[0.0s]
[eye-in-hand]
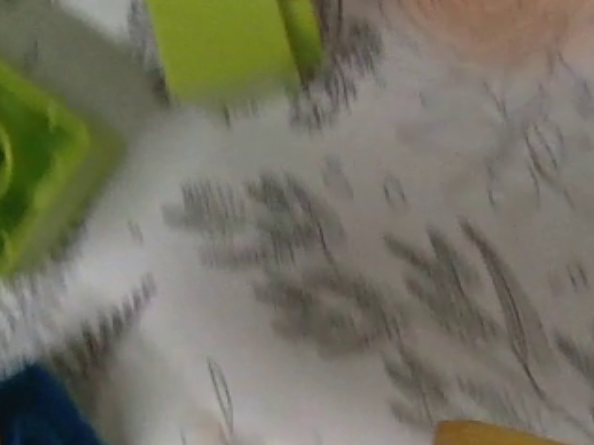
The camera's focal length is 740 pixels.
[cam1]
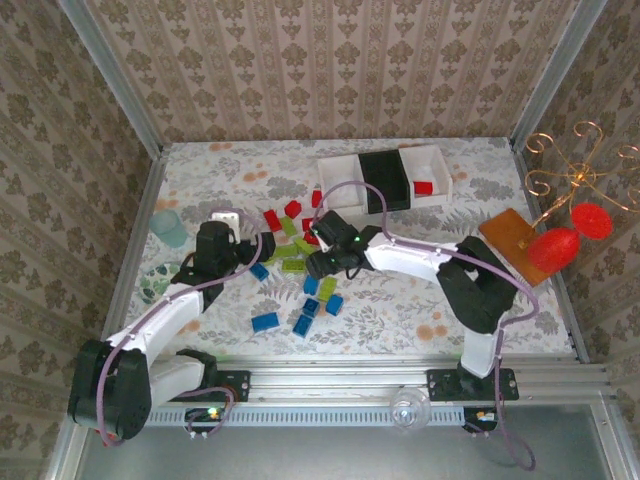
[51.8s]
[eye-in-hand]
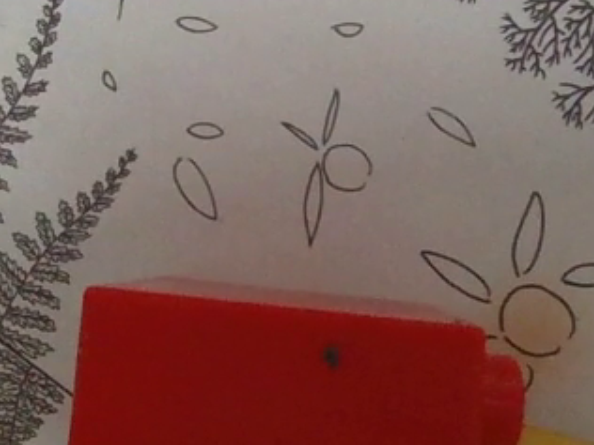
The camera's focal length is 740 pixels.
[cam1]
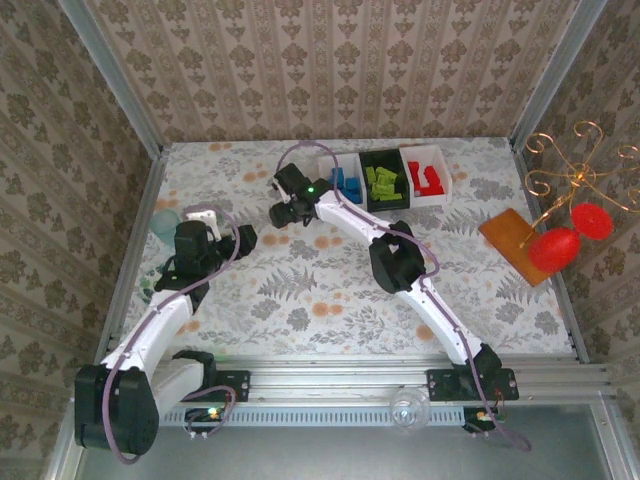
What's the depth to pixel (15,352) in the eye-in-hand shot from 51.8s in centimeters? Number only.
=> 10.2
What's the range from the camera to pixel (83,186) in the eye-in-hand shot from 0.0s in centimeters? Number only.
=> 13.0
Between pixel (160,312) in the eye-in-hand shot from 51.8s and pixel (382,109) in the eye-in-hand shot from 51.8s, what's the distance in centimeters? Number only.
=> 4.6
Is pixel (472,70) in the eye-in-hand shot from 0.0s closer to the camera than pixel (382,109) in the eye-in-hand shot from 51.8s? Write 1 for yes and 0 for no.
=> 0
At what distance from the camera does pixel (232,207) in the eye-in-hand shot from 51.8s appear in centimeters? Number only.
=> 10.2
